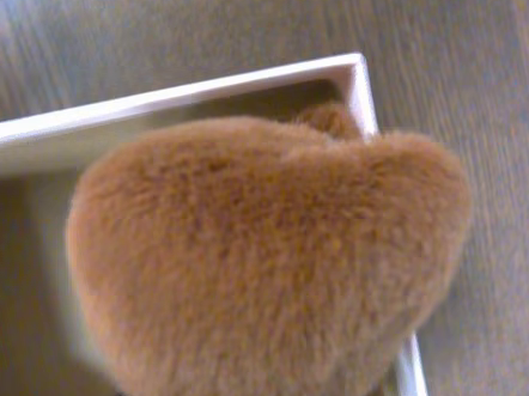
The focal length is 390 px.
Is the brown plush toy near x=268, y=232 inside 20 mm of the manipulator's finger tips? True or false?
False.
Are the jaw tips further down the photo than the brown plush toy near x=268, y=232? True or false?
True.
